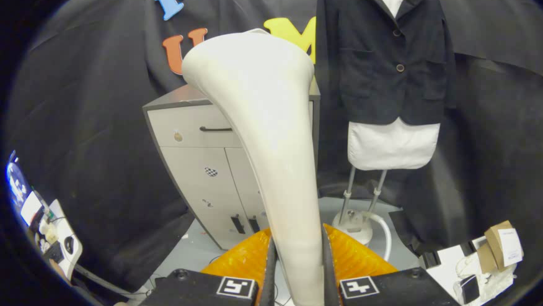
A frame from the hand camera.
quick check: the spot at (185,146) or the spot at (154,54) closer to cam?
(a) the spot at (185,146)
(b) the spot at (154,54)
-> (a)
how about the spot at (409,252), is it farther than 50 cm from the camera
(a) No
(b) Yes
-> (b)
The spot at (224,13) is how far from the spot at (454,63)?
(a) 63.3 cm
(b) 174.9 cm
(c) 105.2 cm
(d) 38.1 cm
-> (c)
